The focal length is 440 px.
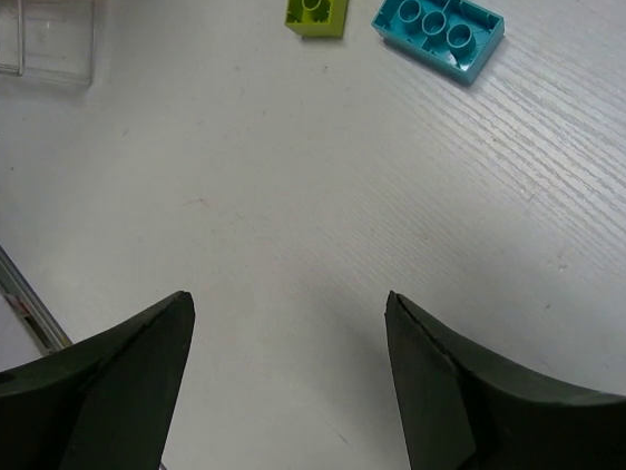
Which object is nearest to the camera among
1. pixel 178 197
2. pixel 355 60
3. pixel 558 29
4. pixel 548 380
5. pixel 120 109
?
pixel 548 380

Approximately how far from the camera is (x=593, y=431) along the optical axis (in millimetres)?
46

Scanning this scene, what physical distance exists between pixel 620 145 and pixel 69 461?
26.3cm

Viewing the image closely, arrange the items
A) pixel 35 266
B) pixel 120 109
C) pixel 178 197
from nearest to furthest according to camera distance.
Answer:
pixel 178 197 → pixel 120 109 → pixel 35 266

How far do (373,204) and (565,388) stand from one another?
211 millimetres

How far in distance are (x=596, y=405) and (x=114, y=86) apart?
1.365 ft

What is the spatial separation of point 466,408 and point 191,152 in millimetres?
309

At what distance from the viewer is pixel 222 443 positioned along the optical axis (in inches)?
13.45

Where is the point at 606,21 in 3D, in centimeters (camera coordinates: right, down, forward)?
(14.8, -10.7, 22.4)

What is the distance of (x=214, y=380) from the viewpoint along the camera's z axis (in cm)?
34.2

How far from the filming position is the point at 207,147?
13.22 inches

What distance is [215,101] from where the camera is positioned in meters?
0.331

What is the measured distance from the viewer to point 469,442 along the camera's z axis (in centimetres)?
7.3

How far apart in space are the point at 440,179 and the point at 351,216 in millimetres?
61

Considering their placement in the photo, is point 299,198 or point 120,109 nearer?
point 299,198

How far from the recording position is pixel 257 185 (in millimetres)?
318

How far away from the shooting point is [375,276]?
0.282 metres

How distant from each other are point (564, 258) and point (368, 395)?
14.6cm

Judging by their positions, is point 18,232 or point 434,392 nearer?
point 434,392

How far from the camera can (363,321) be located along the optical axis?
0.286 meters

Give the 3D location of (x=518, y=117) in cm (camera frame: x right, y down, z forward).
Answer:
(11.3, -6.5, 24.3)

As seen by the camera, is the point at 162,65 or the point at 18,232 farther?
the point at 18,232

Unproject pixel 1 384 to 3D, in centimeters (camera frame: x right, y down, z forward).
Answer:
(-5.2, 2.5, 7.1)
